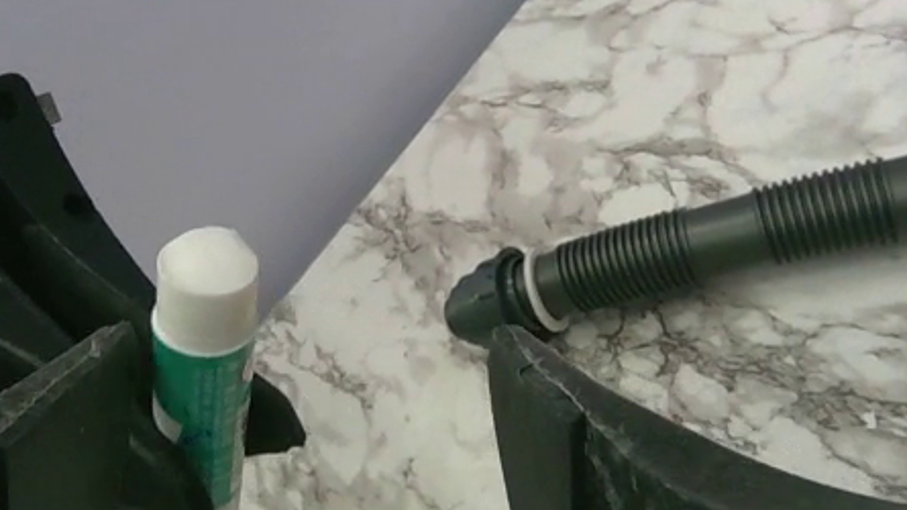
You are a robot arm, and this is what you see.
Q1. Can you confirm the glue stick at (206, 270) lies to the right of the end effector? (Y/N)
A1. N

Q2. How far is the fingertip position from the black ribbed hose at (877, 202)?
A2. 37 cm

